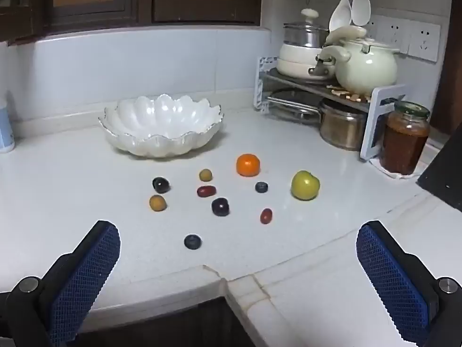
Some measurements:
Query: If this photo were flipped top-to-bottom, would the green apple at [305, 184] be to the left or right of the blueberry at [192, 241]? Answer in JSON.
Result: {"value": "right"}
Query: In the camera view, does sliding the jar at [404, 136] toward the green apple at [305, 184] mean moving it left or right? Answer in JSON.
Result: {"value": "left"}
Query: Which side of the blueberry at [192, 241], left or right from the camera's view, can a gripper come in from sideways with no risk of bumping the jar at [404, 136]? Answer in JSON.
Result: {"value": "left"}
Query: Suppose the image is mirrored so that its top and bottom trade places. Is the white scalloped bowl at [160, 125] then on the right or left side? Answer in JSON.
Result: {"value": "left"}
